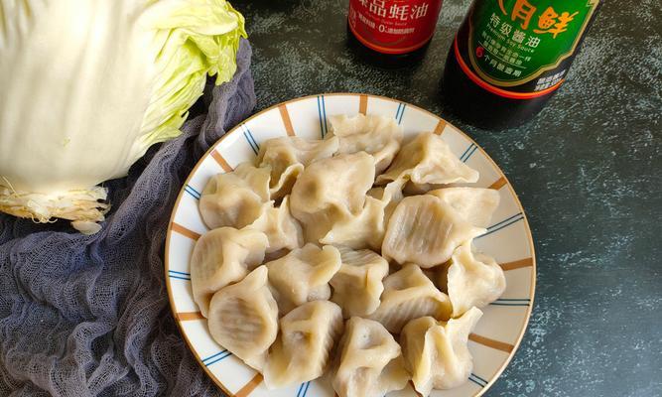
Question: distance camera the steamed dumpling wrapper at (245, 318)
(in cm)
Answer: around 54.0 centimeters

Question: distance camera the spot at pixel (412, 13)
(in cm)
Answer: around 62.6 centimeters

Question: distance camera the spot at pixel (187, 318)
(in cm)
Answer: around 54.1 centimeters

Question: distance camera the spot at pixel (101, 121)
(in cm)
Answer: around 54.0 centimeters

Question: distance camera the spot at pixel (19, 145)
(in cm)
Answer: around 53.4 centimeters

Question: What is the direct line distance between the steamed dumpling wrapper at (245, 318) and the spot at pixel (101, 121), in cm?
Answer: around 15.1 centimeters

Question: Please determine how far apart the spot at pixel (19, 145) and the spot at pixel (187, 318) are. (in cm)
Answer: around 14.8 centimeters

